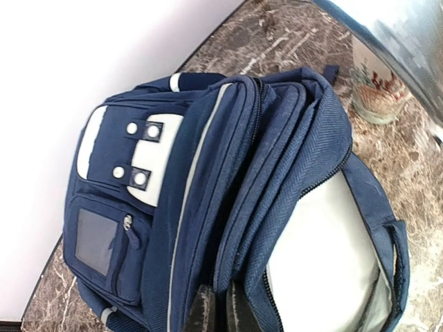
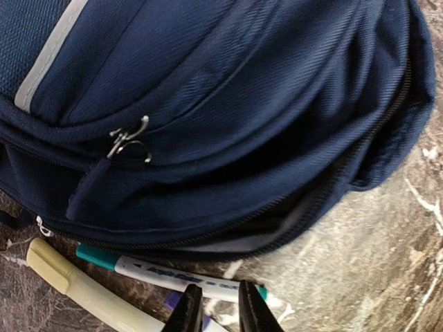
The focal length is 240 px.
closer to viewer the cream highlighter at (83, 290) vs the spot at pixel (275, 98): The spot at pixel (275, 98).
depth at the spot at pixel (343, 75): 77 millimeters.
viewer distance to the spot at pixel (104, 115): 61 millimeters.
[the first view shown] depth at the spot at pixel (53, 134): 362 millimeters.
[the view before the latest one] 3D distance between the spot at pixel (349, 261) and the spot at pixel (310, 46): 373 millimeters.
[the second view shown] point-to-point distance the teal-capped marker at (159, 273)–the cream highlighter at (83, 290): 56 millimeters.
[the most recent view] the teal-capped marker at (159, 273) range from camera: 132 millimeters.
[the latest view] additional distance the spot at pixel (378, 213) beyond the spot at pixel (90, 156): 59 millimeters.
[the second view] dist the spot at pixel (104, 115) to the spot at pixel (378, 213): 163 millimeters.
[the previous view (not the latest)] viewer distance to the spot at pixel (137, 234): 253 millimeters.
